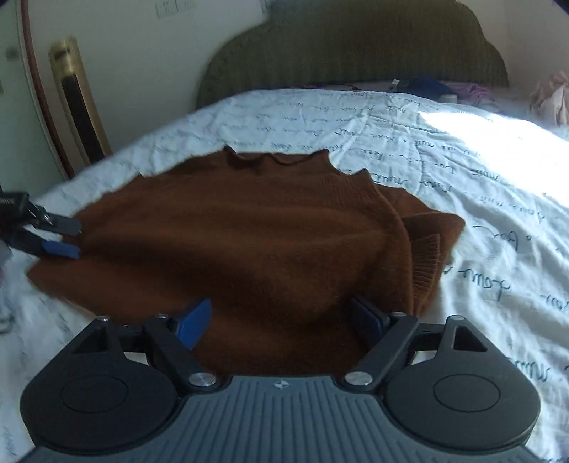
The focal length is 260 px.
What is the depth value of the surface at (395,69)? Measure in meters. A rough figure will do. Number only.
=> 1.07
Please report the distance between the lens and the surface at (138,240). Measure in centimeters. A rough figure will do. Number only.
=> 23
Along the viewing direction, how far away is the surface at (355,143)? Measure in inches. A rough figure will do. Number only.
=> 15
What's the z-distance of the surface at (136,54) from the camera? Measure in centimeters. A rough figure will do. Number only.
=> 82
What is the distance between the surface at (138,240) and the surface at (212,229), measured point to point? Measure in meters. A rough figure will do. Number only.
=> 0.08
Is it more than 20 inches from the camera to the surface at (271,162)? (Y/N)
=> N.
